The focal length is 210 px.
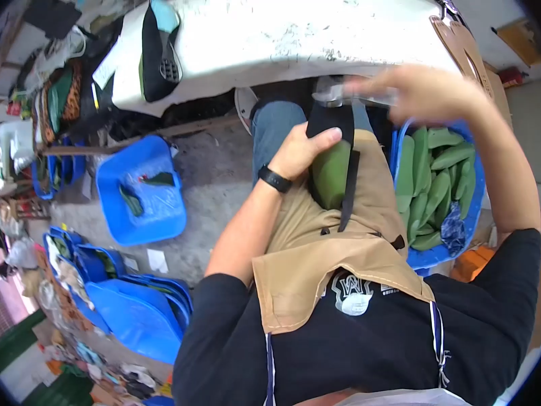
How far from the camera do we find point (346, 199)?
373mm

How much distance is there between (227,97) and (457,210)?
1.093m

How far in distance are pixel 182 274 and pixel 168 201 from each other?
46.8 cm

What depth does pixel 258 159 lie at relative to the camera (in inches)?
17.51

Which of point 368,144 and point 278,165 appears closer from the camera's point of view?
point 278,165

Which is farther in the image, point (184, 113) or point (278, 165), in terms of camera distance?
point (184, 113)

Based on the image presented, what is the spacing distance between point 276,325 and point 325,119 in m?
0.281

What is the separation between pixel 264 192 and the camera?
342 millimetres

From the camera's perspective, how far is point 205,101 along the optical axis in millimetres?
869

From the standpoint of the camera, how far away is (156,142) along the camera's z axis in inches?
38.02

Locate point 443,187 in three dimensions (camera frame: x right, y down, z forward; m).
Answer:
(0.638, -0.053, 0.567)

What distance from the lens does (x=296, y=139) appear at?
325 millimetres

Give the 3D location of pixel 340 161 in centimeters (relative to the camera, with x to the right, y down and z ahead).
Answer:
(11.5, -6.8, 32.5)

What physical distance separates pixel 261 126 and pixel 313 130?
0.165 meters

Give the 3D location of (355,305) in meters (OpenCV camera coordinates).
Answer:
(0.105, 0.125, 0.217)

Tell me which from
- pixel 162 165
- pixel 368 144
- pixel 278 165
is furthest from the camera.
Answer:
pixel 162 165

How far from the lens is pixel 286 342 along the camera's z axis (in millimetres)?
184

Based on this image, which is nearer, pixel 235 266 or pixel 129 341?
pixel 235 266

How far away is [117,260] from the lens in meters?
1.147

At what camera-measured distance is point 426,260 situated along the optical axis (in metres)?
0.635

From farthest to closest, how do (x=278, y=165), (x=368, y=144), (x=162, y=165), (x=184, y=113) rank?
(x=162, y=165)
(x=184, y=113)
(x=368, y=144)
(x=278, y=165)

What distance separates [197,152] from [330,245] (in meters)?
0.920

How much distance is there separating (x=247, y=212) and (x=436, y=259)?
0.817 m
